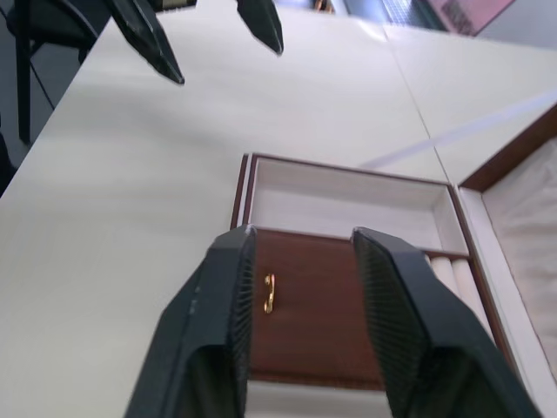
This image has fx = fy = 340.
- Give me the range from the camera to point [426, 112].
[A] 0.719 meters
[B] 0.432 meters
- [B]
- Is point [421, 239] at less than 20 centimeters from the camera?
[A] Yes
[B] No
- [B]
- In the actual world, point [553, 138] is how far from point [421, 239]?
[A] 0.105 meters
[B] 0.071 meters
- [A]
